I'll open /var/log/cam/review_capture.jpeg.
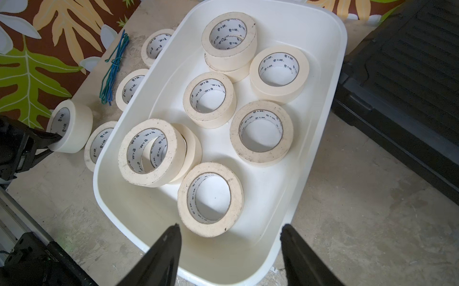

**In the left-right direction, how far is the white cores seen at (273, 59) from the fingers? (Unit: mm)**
That's 98 mm to the right.

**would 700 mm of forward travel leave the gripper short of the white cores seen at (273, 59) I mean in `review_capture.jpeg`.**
Nope.

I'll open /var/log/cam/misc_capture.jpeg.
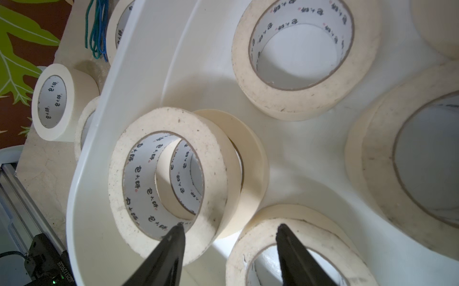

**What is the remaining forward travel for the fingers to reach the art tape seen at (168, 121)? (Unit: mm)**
Roughly 58 mm ahead of the tips.

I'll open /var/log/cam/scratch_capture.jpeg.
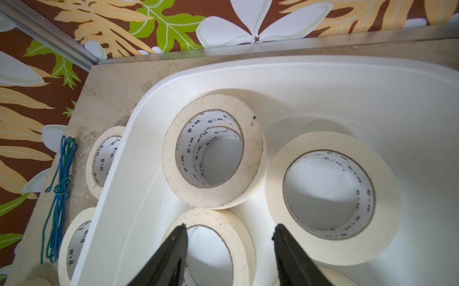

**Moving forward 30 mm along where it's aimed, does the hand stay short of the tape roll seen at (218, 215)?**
Yep.

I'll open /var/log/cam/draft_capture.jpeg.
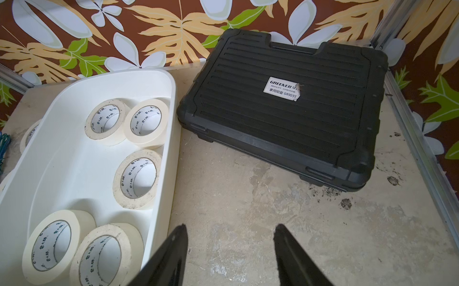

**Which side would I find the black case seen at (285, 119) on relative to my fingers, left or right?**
I'd say right.

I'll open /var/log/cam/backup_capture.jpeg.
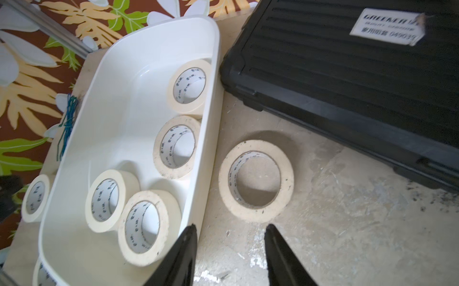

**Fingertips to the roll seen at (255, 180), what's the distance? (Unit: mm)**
Around 188 mm to the roll seen at (255, 180).

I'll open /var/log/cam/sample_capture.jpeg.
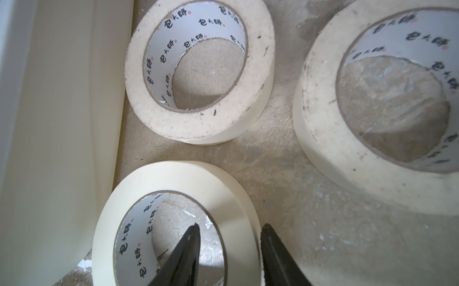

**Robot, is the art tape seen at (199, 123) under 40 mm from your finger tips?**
Nope.

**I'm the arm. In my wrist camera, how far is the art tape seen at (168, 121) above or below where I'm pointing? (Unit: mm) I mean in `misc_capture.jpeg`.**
Moving 45 mm up aligns it.

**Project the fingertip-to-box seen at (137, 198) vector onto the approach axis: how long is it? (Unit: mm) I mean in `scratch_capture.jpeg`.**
Something like 93 mm.

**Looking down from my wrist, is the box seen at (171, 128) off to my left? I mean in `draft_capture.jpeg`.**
Yep.

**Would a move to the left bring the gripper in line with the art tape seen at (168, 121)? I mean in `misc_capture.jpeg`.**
Yep.

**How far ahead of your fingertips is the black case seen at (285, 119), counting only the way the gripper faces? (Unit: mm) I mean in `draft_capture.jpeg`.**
Close to 218 mm.

